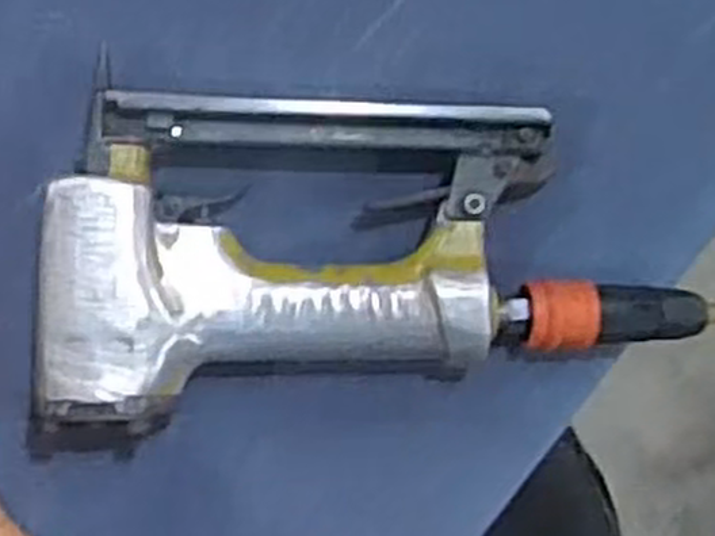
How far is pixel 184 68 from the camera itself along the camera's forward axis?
1.422ft

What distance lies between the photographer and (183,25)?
1.435ft

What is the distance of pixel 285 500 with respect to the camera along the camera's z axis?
439 millimetres

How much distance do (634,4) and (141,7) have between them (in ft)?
0.684

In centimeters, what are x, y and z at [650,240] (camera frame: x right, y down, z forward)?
(12.2, -1.2, 45.4)

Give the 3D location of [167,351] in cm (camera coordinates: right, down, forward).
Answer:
(-6.8, 3.0, 39.0)

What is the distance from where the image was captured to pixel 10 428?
1.349ft

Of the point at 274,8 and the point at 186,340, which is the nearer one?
the point at 186,340

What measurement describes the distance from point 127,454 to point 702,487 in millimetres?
977

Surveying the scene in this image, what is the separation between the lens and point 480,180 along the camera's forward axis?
0.422m

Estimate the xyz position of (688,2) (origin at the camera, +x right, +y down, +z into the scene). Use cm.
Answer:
(14.4, -11.6, 47.1)

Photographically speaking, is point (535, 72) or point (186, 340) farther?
point (535, 72)

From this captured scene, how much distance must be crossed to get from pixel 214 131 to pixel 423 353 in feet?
0.381

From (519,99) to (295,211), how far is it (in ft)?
0.336

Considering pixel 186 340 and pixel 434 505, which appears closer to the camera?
pixel 186 340

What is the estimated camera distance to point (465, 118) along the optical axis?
425 mm

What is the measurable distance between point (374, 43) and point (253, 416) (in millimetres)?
159

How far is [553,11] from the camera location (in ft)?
1.499

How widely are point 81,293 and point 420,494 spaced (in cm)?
16.1

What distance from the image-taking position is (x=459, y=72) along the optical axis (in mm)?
446

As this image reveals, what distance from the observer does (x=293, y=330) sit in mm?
405
